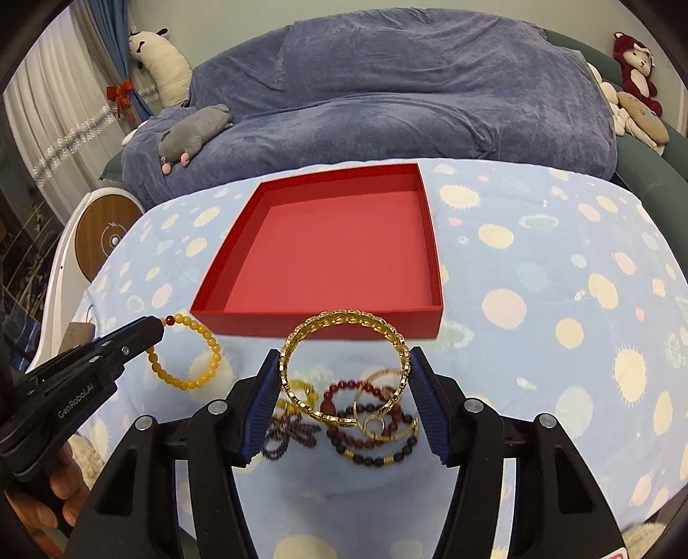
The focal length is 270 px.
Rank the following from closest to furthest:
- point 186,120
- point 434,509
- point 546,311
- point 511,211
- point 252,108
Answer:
point 434,509 → point 546,311 → point 511,211 → point 186,120 → point 252,108

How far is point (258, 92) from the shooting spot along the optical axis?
108.9 centimetres

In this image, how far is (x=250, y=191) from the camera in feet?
1.578

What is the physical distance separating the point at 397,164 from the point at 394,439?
0.331 meters

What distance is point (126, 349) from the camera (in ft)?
0.386

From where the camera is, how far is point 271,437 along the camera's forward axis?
0.199m

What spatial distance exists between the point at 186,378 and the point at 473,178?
0.492 metres

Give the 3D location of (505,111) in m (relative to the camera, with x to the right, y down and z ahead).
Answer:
(0.574, -0.641, 0.669)

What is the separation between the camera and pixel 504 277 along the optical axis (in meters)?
0.249

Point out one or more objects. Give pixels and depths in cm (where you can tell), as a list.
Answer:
- shallow red box (337, 251): 32.0 cm
- yellow bead bracelet (207, 366)
- gold chain bracelet (344, 374)

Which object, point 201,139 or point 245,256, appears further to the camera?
point 201,139

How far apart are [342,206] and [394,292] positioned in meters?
0.172

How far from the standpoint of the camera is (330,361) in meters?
0.236

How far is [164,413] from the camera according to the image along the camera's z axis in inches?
8.83

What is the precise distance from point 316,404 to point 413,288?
0.481ft

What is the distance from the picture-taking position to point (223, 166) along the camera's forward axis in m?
0.891

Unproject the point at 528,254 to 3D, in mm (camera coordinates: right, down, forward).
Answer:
(216, -42, 260)

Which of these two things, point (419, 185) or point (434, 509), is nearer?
point (434, 509)
